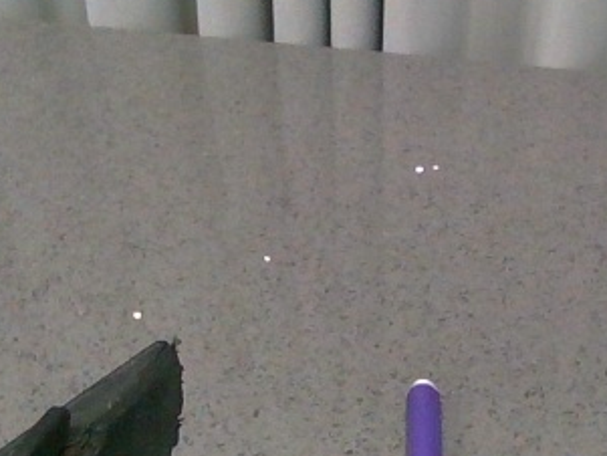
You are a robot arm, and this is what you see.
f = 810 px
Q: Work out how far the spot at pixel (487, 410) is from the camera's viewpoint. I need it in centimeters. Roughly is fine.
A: 36 cm
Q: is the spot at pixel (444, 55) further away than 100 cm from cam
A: no
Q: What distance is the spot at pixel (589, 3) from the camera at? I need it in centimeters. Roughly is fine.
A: 63 cm
